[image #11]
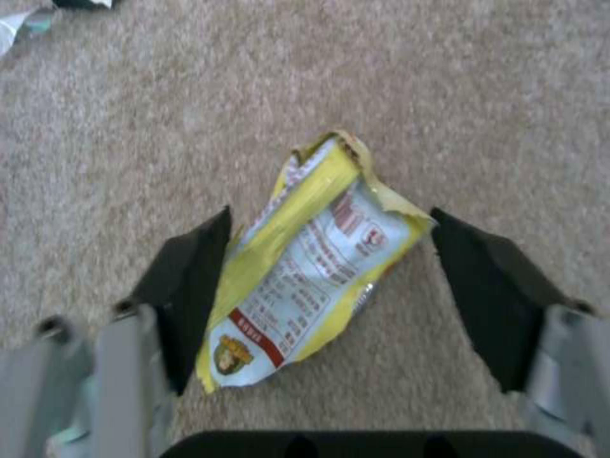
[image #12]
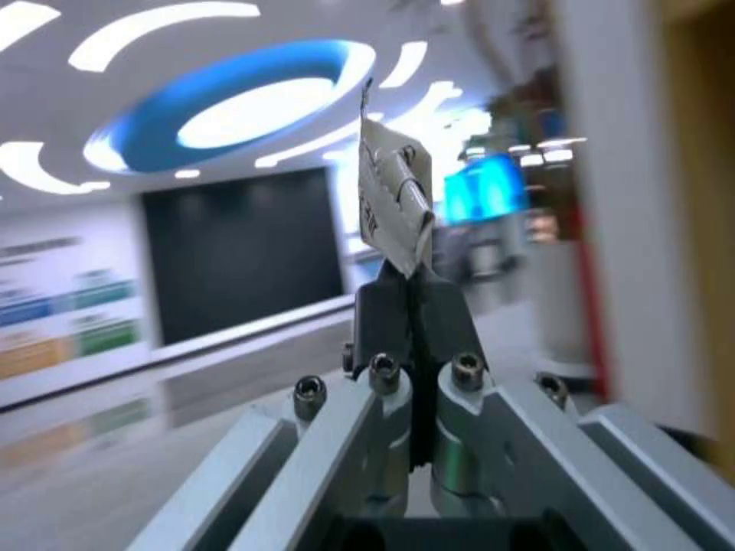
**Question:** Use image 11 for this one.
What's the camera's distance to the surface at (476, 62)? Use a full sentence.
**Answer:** The surface at (476, 62) sits 13.9 cm from the camera.

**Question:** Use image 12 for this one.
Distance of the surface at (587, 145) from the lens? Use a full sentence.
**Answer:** The photo places the surface at (587, 145) at a depth of 110.4 cm.

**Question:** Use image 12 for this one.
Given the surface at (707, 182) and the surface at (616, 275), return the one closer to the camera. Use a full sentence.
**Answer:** Between the surface at (616, 275) and the surface at (707, 182), the nearer to the camera turns out to be the surface at (707, 182).

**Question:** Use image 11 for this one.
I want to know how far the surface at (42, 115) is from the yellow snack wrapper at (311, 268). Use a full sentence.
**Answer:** Measured in 3D, the distance from the surface at (42, 115) to the yellow snack wrapper at (311, 268) is 19.7 cm.

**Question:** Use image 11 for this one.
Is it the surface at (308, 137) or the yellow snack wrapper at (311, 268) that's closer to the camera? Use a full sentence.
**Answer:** Out of the surface at (308, 137) and the yellow snack wrapper at (311, 268), closest to the camera is the yellow snack wrapper at (311, 268).

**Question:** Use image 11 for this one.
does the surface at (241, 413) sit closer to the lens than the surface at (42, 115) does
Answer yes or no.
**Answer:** Yes.

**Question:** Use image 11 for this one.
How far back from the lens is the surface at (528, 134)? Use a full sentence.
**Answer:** The surface at (528, 134) is at a depth of 12.6 cm.

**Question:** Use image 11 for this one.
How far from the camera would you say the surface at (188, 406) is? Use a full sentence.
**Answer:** Seen from the camera, the surface at (188, 406) lies at a depth of 13.3 cm.

